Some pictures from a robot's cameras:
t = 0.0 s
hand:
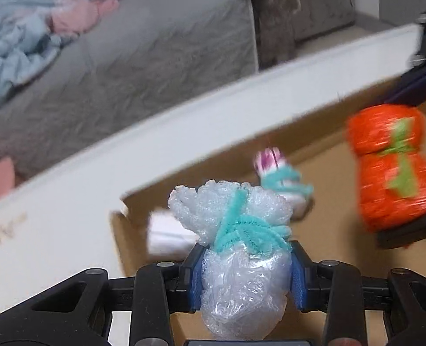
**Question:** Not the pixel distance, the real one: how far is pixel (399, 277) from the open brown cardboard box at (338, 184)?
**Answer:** I'd say 17.7 cm.

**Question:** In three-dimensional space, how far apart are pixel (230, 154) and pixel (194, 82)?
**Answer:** My estimate is 85.8 cm.

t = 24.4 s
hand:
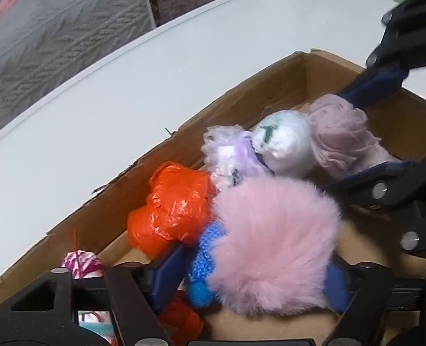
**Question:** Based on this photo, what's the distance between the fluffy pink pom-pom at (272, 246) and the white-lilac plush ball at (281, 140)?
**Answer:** My estimate is 5.1 cm.

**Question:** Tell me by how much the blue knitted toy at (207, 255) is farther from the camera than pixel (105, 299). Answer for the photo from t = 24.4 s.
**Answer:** Just about 4.0 cm.

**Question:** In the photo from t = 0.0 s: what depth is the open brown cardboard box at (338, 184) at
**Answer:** 25.4 cm from the camera.

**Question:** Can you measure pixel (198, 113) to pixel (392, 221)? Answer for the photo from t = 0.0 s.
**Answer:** approx 27.6 cm

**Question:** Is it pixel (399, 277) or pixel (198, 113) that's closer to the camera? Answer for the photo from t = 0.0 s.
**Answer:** That would be pixel (399, 277).

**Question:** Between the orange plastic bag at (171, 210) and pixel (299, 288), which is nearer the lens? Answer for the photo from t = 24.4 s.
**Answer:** Pixel (299, 288) is closer to the camera.

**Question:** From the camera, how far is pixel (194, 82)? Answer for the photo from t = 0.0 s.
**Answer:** The depth is 106.2 cm.

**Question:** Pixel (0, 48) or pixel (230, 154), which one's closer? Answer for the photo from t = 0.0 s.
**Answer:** Looks like pixel (230, 154).

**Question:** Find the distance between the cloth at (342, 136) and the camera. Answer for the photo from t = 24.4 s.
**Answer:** 13.2 cm, roughly.

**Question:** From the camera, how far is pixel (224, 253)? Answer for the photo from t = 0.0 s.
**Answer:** That's 13.0 cm.

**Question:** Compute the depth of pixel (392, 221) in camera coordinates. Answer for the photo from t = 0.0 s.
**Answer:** Close to 13.5 cm.

